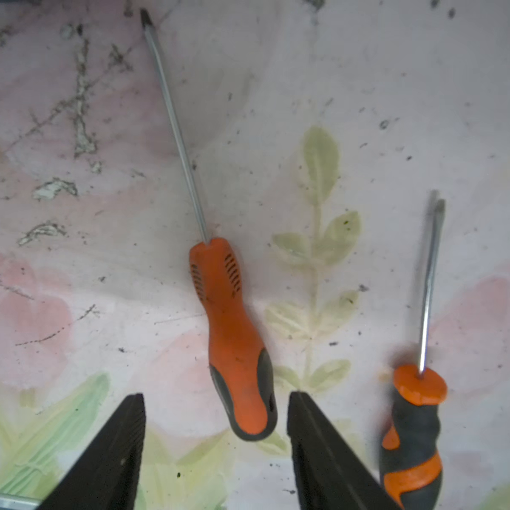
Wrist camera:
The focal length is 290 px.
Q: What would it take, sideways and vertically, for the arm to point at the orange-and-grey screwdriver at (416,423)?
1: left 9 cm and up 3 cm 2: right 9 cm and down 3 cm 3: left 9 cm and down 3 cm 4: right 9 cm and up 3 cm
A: 2
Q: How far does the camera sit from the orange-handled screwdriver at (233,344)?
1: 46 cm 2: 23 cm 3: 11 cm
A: 3
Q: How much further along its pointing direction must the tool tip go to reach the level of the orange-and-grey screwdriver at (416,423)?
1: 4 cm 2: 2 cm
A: 2
